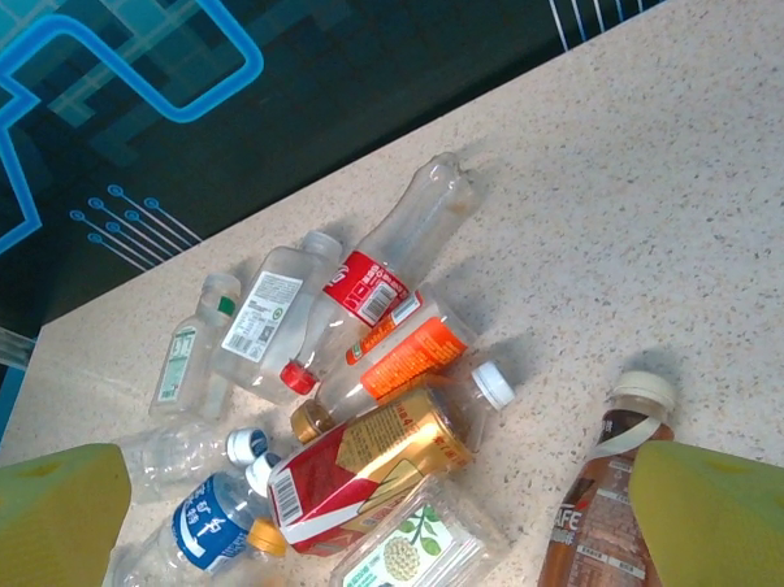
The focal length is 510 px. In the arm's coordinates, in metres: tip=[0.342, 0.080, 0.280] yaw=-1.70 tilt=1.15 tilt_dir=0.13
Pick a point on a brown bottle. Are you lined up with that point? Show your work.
Brown bottle: pixel (597, 548)
Spot straight below the gripper: (602, 572)
Error right in the picture ~ 0.001 m
Error up in the picture ~ 0.010 m
Picture right, in the arm's axes = (cos(yaw), sin(yaw)) = (cos(-1.70), sin(-1.70)) = (-0.129, -0.992)
Picture up, in the arm's axes = (-sin(yaw), cos(yaw)) = (0.992, -0.129)
Move = error right * picture right + error up * picture up = 0.001 * (-0.129, -0.992) + 0.010 * (0.992, -0.129) = (0.010, -0.002) m
Target = tip + move = (0.342, 0.080) + (0.010, -0.002) = (0.352, 0.078) m
Distance to move = sqrt(0.010**2 + (-0.002)**2) = 0.010 m
Lined up (within 0.02 m)? 0.010 < 0.02, so yes
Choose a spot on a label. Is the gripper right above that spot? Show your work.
Label: pixel (251, 334)
Spot straight below the gripper: (602, 572)
Error right in the picture ~ -0.256 m
Error up in the picture ~ 0.207 m
Picture right, in the arm's axes = (cos(yaw), sin(yaw)) = (cos(-1.70), sin(-1.70)) = (-0.129, -0.992)
Picture up, in the arm's axes = (-sin(yaw), cos(yaw)) = (0.992, -0.129)
Move = error right * picture right + error up * picture up = -0.256 * (-0.129, -0.992) + 0.207 * (0.992, -0.129) = (0.238, 0.227) m
Target = tip + move = (0.342, 0.080) + (0.238, 0.227) = (0.580, 0.307) m
Distance to move = sqrt(0.238**2 + 0.227**2) = 0.329 m
Lined up (within 0.02 m)? 0.329 >= 0.02, so no
